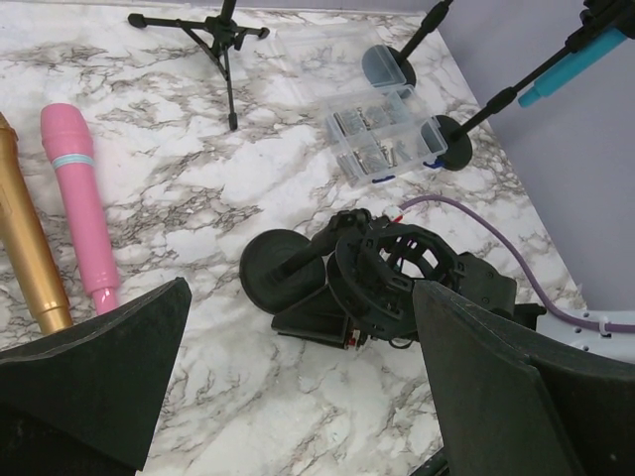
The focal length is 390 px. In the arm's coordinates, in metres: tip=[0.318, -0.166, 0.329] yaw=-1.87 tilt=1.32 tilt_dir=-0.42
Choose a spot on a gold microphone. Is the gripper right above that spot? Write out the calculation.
Gold microphone: pixel (23, 237)
Going straight down, the gripper lands at: (188, 370)
Offset right in the picture ≈ -0.166 m
Offset up in the picture ≈ 0.105 m
Picture right, in the arm's axes = (cos(yaw), sin(yaw)) = (cos(-1.87), sin(-1.87)) = (-0.295, -0.956)
Picture up, in the arm's axes = (-sin(yaw), cos(yaw)) = (0.956, -0.295)
Move = offset right · picture right + offset up · picture up = -0.166 · (-0.295, -0.956) + 0.105 · (0.956, -0.295) = (0.149, 0.128) m
Goal = tip + move = (0.318, -0.166) + (0.149, 0.128) = (0.467, -0.038) m
Length of the move = √(0.149² + 0.128²) = 0.196 m
Lined up (within 0.02 m)? 0.196 ≥ 0.02, so no
